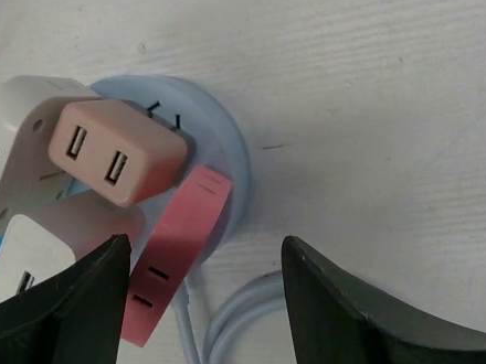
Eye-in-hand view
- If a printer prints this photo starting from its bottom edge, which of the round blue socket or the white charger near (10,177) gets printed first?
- the white charger
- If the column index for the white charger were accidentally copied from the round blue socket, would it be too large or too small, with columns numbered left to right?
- too large
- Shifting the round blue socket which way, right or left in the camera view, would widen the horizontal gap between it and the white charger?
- right
